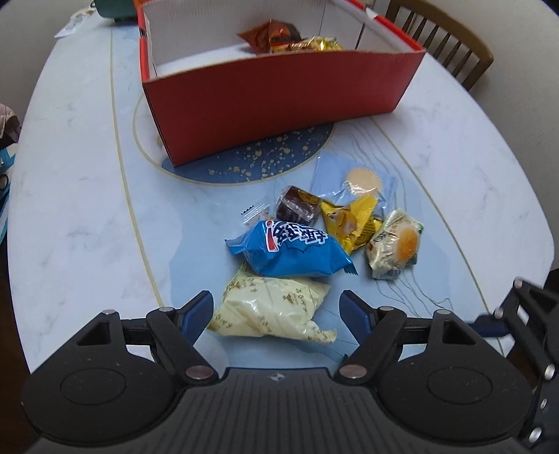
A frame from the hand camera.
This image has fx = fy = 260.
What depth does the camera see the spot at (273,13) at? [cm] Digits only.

28.6

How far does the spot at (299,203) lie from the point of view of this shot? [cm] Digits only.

20.7

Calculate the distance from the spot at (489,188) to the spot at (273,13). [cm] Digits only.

40.3

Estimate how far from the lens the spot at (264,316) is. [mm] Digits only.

151

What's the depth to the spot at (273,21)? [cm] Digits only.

26.4

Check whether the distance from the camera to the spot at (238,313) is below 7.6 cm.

nope

